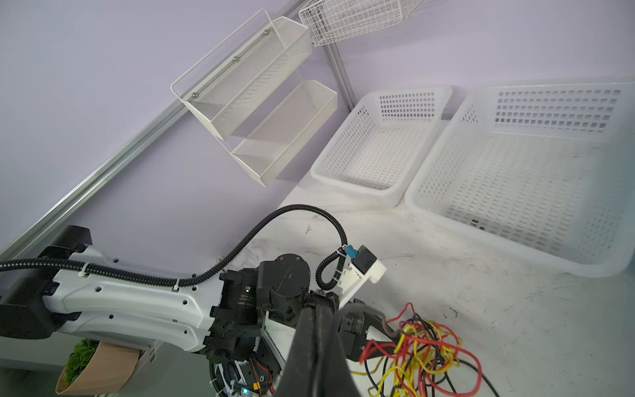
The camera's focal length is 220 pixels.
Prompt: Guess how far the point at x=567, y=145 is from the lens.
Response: Approximately 0.436 m

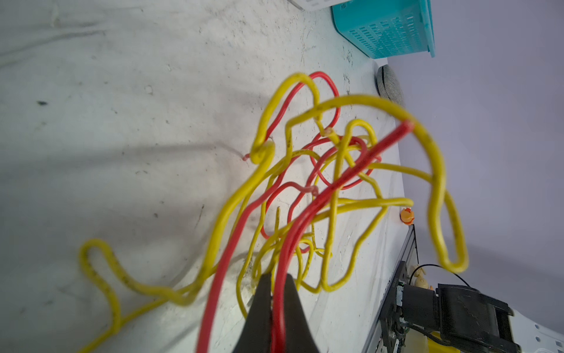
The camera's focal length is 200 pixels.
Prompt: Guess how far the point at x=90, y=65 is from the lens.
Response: Approximately 0.083 m

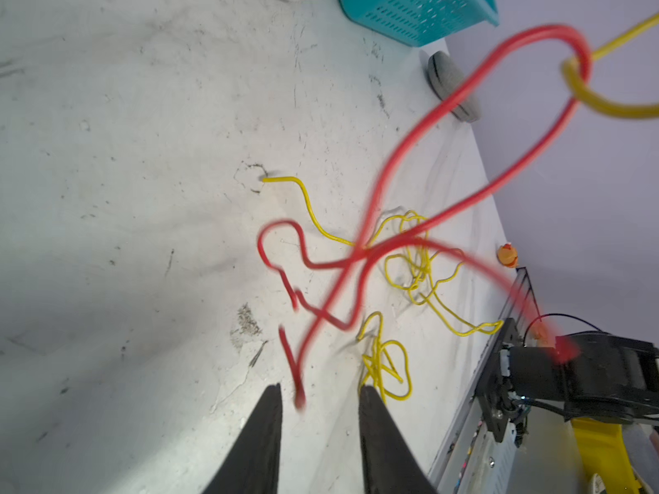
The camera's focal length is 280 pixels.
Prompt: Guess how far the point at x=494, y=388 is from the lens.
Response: Approximately 0.368 m

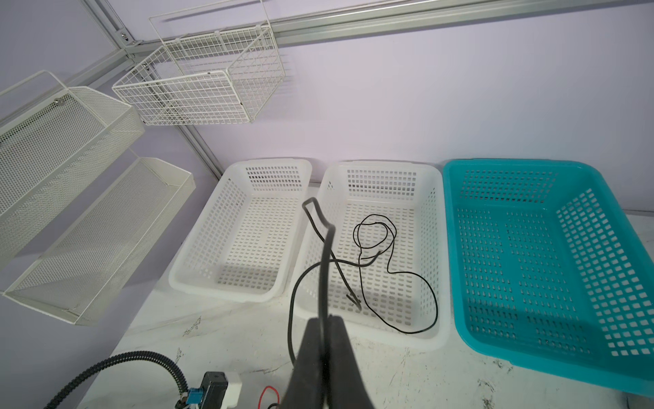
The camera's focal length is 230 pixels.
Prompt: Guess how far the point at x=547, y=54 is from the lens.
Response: Approximately 0.341 m

